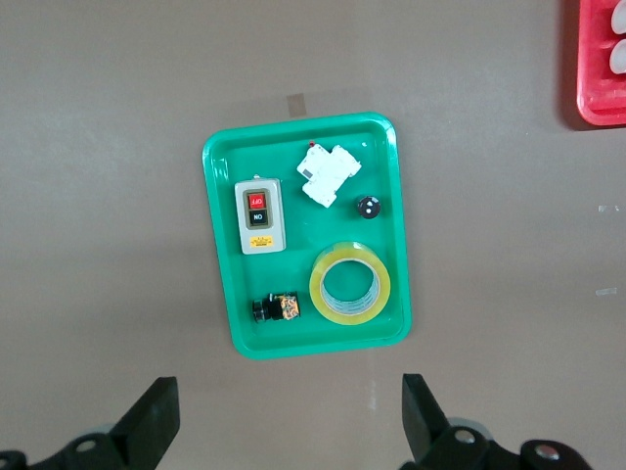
(1) how wide is the tape near (344, 312), more than 6.8 centimetres?
A. Yes
B. No
Solution: A. Yes
(2) Set the gripper width for the green tray: how wide is it?
A. 26.2 centimetres
B. 8.9 centimetres
C. 5.2 centimetres
D. 15.2 centimetres
Solution: A. 26.2 centimetres
(3) Estimate the real-world distance between the tape near (344, 312) and the black capacitor near (368, 206).
A. 31.4 centimetres
B. 7.6 centimetres
C. 15.4 centimetres
D. 64.0 centimetres
Solution: C. 15.4 centimetres
